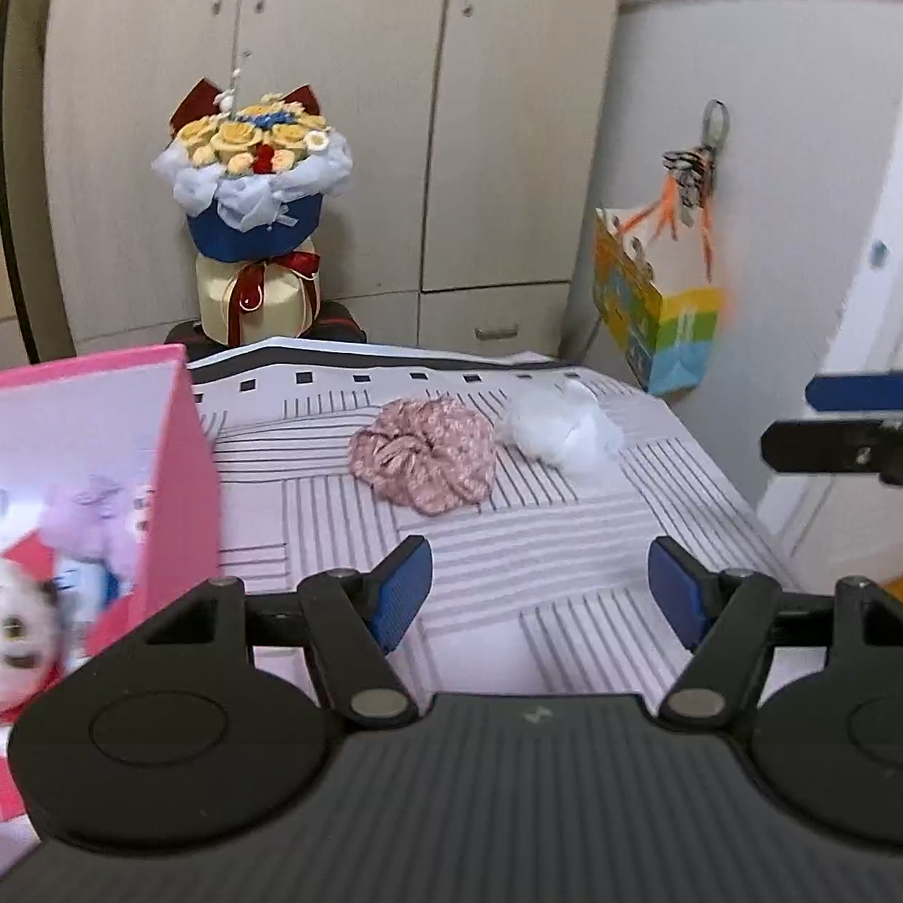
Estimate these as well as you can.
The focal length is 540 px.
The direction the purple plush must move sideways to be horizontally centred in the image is right.
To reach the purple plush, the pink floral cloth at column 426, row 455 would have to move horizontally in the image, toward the left.
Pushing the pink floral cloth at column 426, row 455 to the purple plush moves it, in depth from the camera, closer
